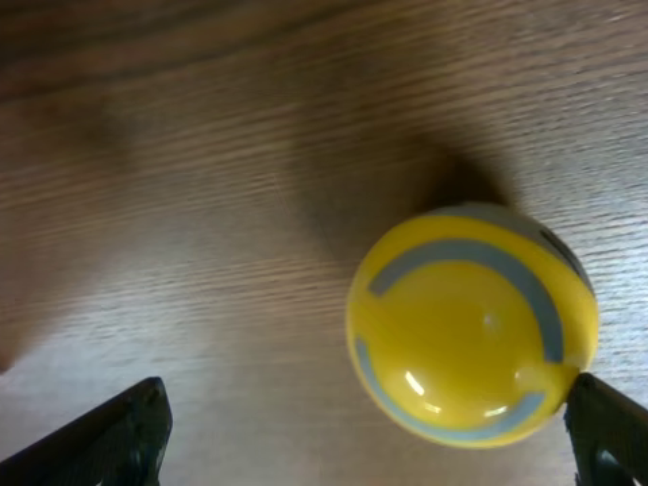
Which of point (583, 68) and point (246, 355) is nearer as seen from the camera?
point (583, 68)

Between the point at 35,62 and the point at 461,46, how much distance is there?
0.394 ft

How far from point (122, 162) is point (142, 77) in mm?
28

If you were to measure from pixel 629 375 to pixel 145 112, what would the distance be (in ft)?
0.572

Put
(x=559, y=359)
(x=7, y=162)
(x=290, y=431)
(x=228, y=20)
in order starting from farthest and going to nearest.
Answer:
(x=290, y=431), (x=7, y=162), (x=228, y=20), (x=559, y=359)

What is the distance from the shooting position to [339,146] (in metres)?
0.124

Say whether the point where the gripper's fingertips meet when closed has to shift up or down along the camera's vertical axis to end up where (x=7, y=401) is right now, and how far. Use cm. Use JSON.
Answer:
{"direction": "down", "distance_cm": 3.8}

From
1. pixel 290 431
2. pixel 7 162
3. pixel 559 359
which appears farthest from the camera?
pixel 290 431

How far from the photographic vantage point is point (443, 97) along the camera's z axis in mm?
112

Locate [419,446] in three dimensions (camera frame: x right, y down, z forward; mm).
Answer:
(38, 80, 170)

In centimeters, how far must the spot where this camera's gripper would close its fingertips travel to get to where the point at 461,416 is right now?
2.2

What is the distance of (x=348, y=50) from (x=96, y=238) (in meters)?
0.107

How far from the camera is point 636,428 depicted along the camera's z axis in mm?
68

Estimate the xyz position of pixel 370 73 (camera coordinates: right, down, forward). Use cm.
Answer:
(1.2, -4.4, 11.3)

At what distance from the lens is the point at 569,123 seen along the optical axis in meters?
0.108

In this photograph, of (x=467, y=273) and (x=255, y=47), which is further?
(x=255, y=47)

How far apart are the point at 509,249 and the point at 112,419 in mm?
81

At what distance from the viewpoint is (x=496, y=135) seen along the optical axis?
0.113 m

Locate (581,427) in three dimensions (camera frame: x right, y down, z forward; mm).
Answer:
(52, 37, 85)

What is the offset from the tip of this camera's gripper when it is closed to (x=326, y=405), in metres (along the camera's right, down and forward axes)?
(-0.006, 0.029, 0.076)

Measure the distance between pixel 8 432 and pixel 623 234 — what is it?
10.81 inches

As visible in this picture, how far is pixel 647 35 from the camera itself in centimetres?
9.6

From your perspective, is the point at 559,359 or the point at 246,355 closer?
the point at 559,359

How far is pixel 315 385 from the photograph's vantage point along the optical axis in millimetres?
167

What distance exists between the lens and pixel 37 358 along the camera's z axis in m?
0.192

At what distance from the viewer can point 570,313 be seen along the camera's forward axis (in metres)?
0.086

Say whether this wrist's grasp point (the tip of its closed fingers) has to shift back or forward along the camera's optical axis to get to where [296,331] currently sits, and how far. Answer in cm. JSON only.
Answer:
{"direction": "forward", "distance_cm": 6.2}
